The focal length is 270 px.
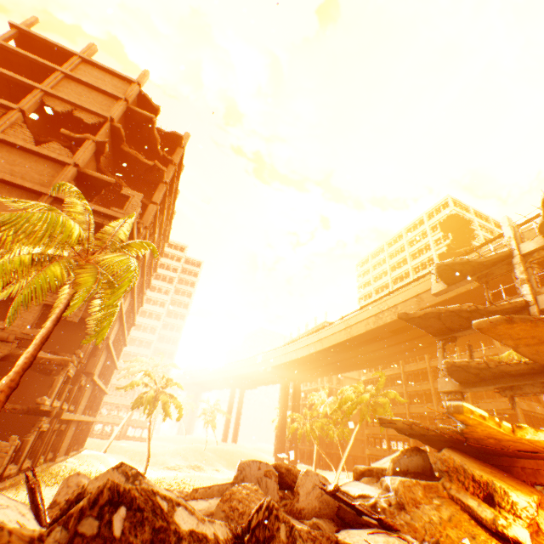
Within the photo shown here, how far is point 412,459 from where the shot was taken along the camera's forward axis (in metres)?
11.7

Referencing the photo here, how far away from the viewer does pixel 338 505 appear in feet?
27.8

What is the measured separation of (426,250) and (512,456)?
46.5 meters

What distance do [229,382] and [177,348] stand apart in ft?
65.9

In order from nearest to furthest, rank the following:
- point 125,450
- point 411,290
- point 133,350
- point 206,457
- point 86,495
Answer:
point 86,495 → point 411,290 → point 125,450 → point 206,457 → point 133,350

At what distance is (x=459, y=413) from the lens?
8281mm

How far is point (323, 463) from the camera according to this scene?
5419 cm

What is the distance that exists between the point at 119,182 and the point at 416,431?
28.3m

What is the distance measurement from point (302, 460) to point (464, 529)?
63.1m

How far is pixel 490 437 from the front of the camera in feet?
30.6

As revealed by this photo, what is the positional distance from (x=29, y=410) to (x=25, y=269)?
11.1 meters

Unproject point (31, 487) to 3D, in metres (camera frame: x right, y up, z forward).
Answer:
(-5.60, -5.03, 6.34)

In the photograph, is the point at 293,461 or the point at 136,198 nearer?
the point at 136,198

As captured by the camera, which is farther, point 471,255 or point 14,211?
point 471,255

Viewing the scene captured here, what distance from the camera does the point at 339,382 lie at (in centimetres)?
6506

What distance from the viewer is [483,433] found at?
9.09 meters

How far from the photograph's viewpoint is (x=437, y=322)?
14.9 metres

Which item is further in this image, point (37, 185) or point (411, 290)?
point (411, 290)

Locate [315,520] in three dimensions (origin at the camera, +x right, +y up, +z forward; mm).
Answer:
(1349, -7662, 8383)

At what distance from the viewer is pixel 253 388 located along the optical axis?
7712 centimetres

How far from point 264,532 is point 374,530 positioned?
594cm

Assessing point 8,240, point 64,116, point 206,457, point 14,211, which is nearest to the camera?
point 8,240

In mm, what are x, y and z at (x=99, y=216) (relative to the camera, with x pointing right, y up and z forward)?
(-12142, 3908, 19094)
